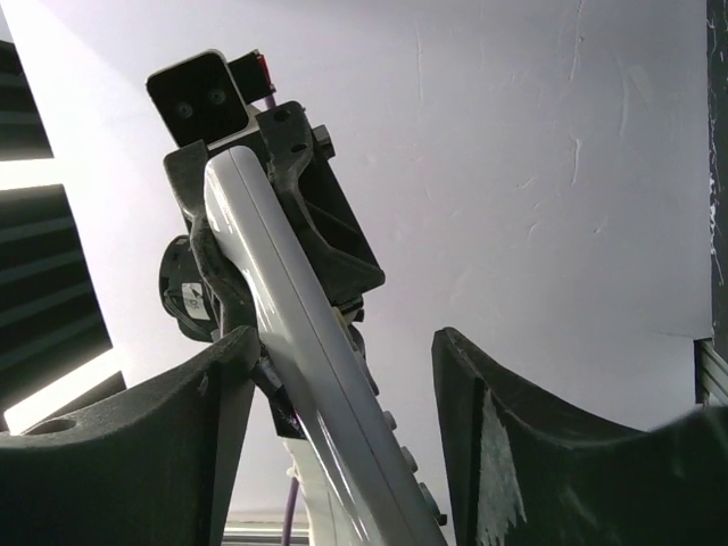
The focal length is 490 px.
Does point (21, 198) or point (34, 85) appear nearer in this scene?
point (34, 85)

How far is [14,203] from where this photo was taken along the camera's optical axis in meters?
2.118

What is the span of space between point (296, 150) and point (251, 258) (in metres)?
0.094

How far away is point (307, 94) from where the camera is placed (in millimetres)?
686

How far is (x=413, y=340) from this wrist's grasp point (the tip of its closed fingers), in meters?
0.609

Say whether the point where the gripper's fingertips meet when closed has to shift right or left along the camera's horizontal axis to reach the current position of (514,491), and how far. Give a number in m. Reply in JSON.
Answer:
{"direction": "right", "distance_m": 0.027}

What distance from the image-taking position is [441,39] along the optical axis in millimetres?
627

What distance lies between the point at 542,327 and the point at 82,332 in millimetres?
2357

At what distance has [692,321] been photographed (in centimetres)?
64.6

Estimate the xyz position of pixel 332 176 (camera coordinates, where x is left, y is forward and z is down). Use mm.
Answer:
(14, 229, -45)

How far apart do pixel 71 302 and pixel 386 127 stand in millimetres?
2220

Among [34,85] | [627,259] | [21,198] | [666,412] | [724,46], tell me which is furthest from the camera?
[21,198]

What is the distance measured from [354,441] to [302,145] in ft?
0.446

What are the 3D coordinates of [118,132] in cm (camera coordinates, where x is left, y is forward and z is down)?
(38.3, 77.2, -22.0)

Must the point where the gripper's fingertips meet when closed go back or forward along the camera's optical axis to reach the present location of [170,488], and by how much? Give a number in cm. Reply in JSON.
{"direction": "back", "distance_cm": 6.8}

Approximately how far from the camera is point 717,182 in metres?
0.560

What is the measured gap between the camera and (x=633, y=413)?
0.700 metres

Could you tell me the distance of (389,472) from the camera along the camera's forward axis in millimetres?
111

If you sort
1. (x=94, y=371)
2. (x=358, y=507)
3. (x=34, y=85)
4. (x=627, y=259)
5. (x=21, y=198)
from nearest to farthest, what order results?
(x=358, y=507) → (x=627, y=259) → (x=34, y=85) → (x=21, y=198) → (x=94, y=371)

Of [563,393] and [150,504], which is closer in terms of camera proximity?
[150,504]

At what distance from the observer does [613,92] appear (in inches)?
23.45

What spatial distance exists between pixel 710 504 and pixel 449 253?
2.204 feet

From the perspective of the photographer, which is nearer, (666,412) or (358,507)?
(358,507)

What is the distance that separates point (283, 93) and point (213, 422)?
0.659 meters

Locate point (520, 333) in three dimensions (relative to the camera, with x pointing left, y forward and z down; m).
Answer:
(-0.225, 0.706, 0.088)

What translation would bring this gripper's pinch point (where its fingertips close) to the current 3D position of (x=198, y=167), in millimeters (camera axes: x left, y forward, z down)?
(67, 71, -66)

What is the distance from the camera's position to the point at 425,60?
0.638 meters
